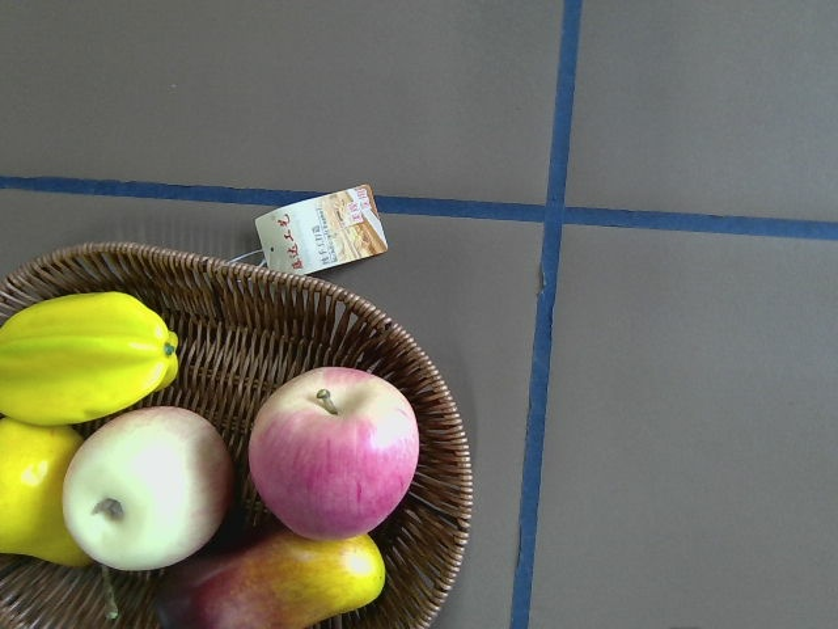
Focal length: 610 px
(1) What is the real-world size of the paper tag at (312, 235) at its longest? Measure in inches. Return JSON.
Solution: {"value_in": 2.8}
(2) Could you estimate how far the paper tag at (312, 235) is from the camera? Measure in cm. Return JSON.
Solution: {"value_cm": 35.5}
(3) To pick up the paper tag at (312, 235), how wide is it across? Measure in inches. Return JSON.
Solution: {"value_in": 1.6}
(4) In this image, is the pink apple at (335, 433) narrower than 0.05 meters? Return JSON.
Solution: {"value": false}
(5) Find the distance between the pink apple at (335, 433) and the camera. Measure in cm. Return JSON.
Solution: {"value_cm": 27.2}
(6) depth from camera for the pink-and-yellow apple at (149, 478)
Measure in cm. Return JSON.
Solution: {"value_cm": 29.2}
